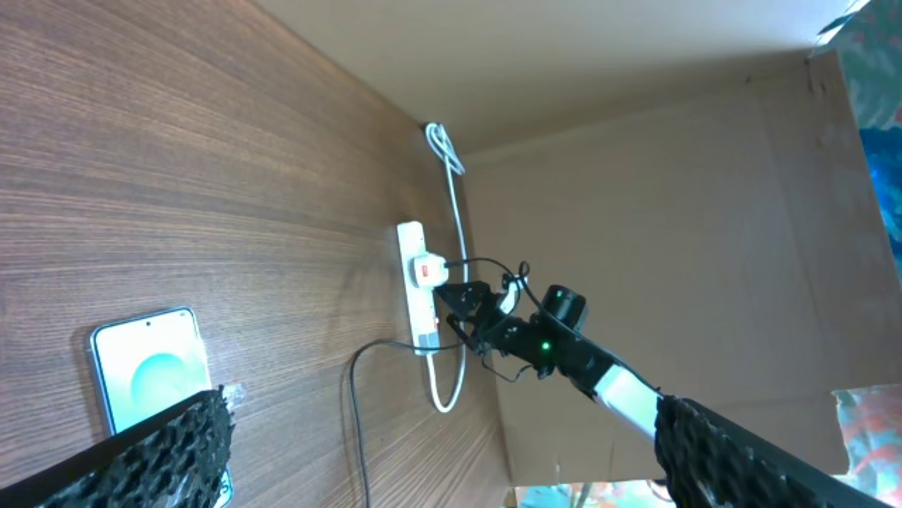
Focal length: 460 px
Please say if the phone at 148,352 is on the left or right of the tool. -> left
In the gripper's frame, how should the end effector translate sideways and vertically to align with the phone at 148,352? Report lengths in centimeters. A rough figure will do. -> left 20 cm and down 11 cm
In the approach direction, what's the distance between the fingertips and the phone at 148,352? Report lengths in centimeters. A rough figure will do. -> approx. 16 cm
